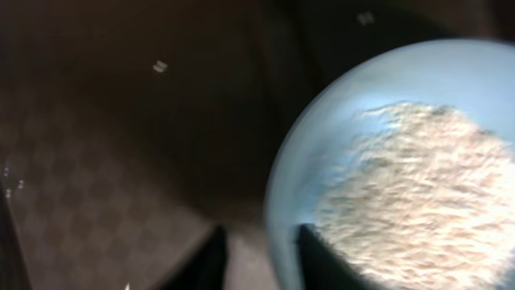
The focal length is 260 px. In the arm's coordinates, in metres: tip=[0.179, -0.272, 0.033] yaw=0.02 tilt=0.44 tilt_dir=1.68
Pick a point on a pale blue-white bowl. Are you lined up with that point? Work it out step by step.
Pale blue-white bowl: at (453, 72)
Spot straight below the gripper: (260, 209)
Error right in the image ~ 0.086 m
Error up in the image ~ 0.066 m
Image right, in the arm's axes = (cos(yaw), sin(yaw)) = (cos(0.02), sin(0.02)) = (1.000, 0.020)
Image up, in the arm's axes = (-sin(yaw), cos(yaw)) = (-0.020, 1.000)
Move = error right * image right + error up * image up = 0.086 * (1.000, 0.020) + 0.066 * (-0.020, 1.000) = (0.085, 0.068) m
Goal = tip + move = (0.179, -0.272) + (0.085, 0.068) = (0.264, -0.204) m
Length of the move = sqrt(0.085**2 + 0.068**2) = 0.109 m
Lined up (within 0.02 m)? 0.109 >= 0.02, so no
